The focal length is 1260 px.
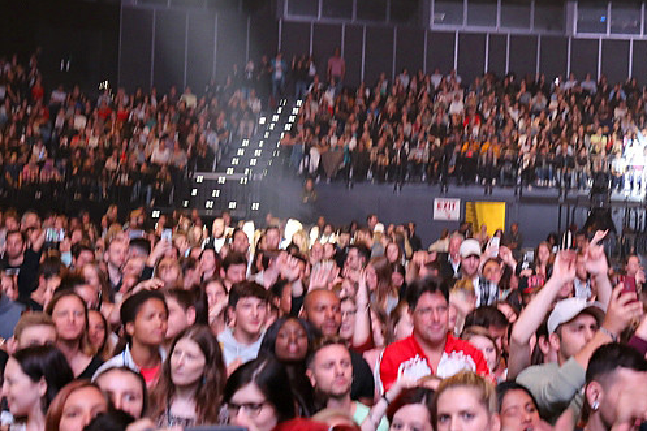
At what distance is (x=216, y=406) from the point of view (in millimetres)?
6320

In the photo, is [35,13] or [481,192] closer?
[481,192]

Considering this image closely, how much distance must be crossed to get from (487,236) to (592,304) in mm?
15394

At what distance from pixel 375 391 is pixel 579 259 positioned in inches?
203

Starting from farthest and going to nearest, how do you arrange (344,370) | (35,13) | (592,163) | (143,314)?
(35,13), (592,163), (143,314), (344,370)

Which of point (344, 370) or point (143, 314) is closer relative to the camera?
point (344, 370)

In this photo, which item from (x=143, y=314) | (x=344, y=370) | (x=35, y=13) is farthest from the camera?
(x=35, y=13)

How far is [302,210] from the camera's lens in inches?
1059

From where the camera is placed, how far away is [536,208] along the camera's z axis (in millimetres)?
27001

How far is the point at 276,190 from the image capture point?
26.9 m

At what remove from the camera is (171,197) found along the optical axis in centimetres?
2524

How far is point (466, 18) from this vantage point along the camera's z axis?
114ft

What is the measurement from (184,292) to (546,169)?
63.7 ft

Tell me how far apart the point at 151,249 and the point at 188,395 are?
29.2 feet

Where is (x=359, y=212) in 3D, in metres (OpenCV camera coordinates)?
(0.81, -0.06, 27.66)

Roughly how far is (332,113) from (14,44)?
8.91m

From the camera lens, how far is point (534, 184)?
26787 millimetres

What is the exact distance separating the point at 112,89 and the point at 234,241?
65.1 feet

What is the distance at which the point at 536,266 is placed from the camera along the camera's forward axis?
653 inches

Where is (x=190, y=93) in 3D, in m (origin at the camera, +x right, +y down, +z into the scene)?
(-3.12, -2.91, 30.38)

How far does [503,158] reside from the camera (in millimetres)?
26934

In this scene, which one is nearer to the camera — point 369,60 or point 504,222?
point 504,222

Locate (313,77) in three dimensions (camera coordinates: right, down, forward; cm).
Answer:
(-24, -336, 3080)
